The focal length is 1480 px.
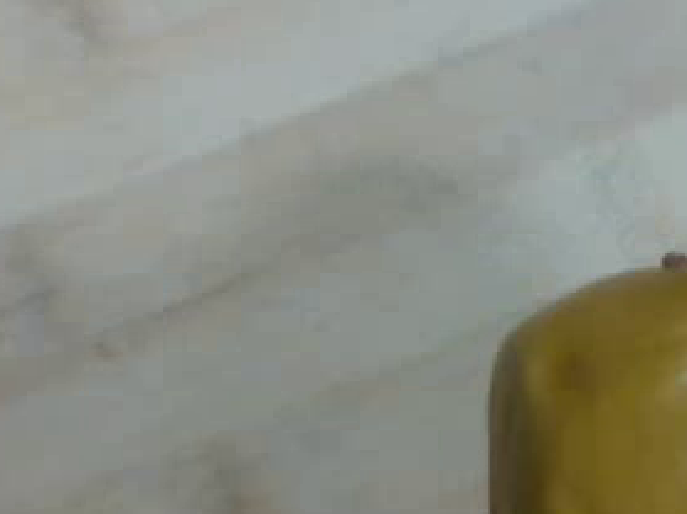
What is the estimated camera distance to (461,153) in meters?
0.270

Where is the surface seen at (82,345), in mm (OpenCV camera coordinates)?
(-46, 16, 264)

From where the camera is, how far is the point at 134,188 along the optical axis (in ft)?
0.882

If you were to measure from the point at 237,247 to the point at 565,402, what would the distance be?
12.6 centimetres

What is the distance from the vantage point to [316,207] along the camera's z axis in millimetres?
269

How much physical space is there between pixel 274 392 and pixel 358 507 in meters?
0.025

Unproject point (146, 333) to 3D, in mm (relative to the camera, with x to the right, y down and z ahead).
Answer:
(-35, 14, 265)

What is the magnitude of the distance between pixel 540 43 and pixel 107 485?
0.111 meters

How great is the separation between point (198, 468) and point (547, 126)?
88mm

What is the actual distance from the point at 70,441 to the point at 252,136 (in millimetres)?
63

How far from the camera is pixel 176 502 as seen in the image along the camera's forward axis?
0.853 ft

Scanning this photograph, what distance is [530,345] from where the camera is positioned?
0.522 ft

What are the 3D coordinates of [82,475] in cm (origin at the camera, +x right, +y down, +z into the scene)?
(-4.5, 3.8, 26.0)

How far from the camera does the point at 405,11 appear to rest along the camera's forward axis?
0.275 m

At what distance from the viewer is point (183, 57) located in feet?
0.895

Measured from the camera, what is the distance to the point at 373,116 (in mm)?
271

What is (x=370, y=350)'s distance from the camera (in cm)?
26.4

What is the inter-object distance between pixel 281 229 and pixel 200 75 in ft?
0.104
